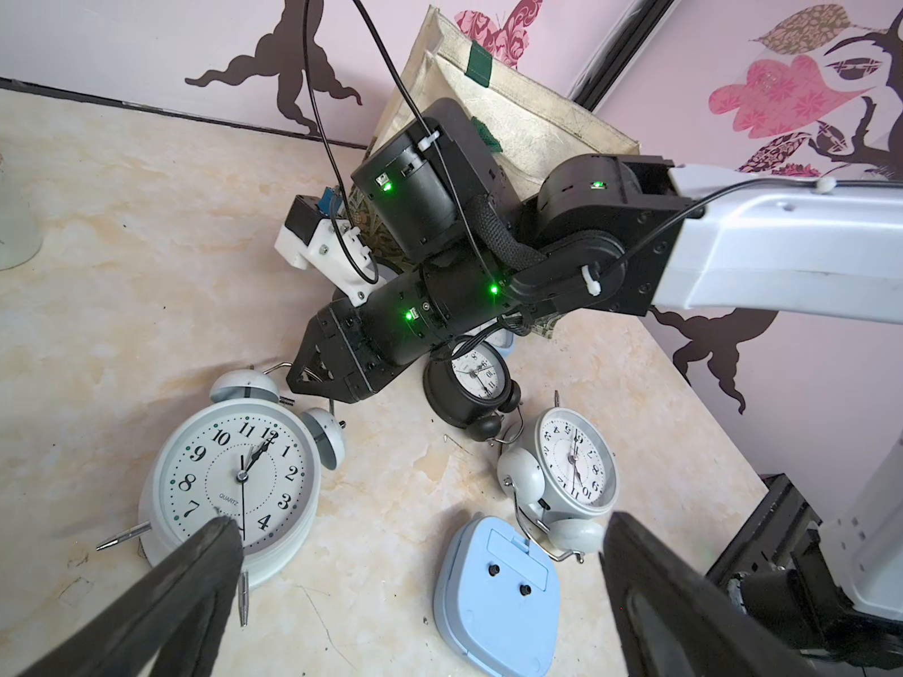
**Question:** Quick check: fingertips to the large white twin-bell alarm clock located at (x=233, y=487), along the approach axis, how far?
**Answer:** Projected onto the approach axis, the distance from the fingertips to the large white twin-bell alarm clock located at (x=233, y=487) comes to 11.5 cm.

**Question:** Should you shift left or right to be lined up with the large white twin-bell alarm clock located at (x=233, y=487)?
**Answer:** To line up with the large white twin-bell alarm clock located at (x=233, y=487), the gripper must shift left.

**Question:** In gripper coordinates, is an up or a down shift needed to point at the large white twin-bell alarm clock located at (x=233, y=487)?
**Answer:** In the gripper frame, pointing straight at the large white twin-bell alarm clock located at (x=233, y=487) requires the gripper to move down.

